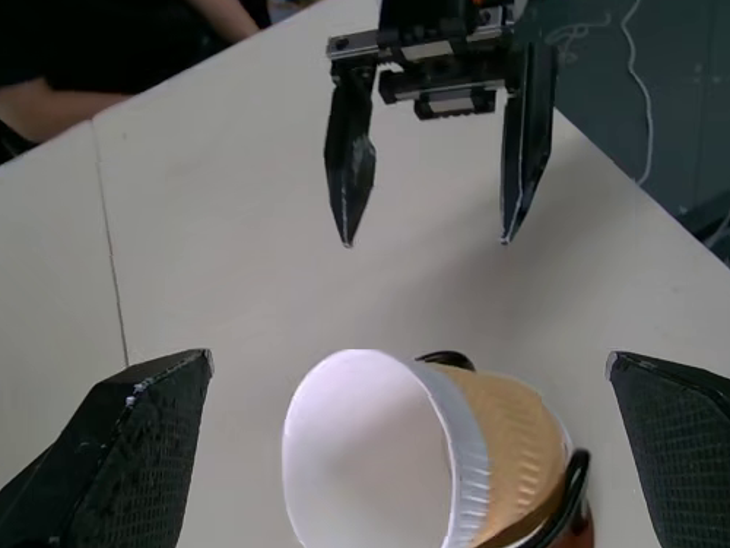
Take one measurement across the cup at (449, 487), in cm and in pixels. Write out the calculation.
Actual size ≈ 9.4 cm
Edge pixels: (283, 453), (546, 508)
Apparent size = √((546 - 283)² + (508 - 453)²) = 269 px
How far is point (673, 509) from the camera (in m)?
0.08
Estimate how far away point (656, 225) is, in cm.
36.8
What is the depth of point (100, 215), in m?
0.55
